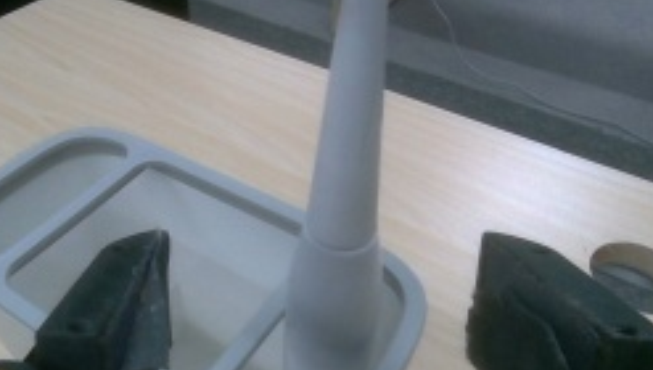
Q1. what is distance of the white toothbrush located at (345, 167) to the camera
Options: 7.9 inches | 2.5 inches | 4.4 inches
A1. 4.4 inches

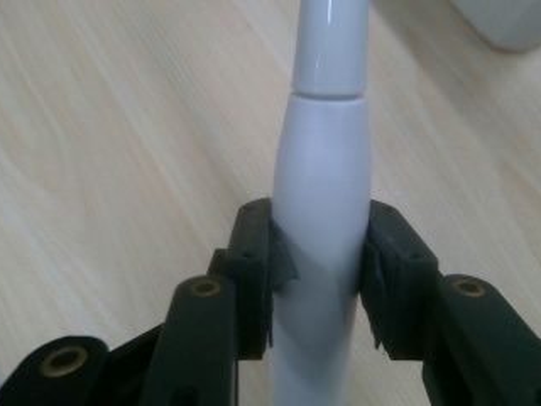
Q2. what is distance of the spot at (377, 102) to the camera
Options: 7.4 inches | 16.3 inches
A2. 7.4 inches

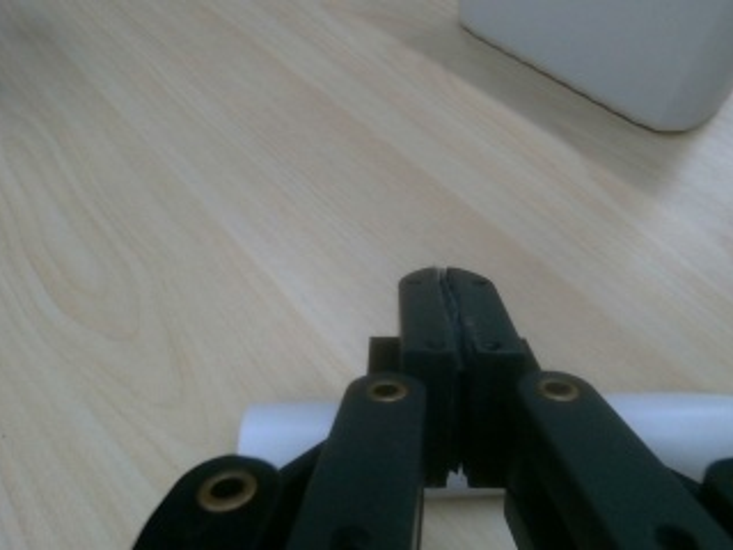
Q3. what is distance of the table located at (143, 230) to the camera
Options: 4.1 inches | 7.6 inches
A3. 7.6 inches

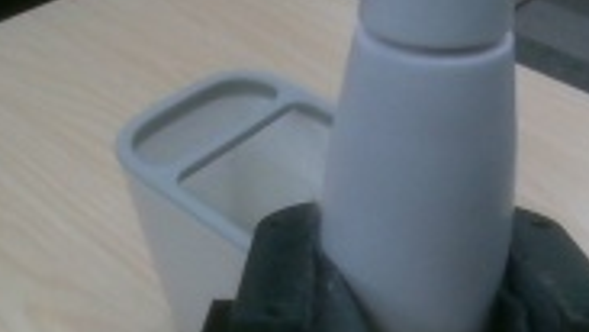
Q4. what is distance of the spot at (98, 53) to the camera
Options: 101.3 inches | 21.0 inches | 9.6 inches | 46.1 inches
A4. 21.0 inches

